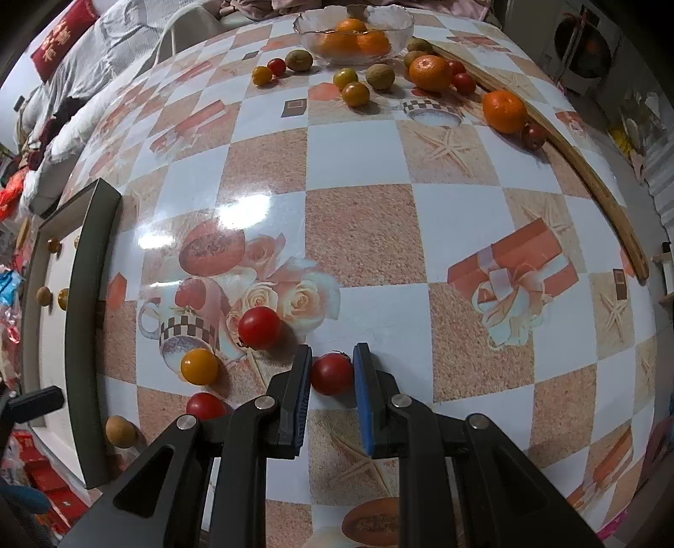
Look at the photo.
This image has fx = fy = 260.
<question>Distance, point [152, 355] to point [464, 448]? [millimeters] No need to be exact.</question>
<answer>185</answer>
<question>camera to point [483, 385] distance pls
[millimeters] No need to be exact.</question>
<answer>114</answer>
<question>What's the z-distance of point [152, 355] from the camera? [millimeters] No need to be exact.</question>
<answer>145</answer>
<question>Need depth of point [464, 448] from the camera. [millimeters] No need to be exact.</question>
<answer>61</answer>
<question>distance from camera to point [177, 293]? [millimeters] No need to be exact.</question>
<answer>152</answer>
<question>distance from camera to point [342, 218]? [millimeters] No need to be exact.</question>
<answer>147</answer>
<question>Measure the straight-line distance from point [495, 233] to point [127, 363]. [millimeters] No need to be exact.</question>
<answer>272</answer>
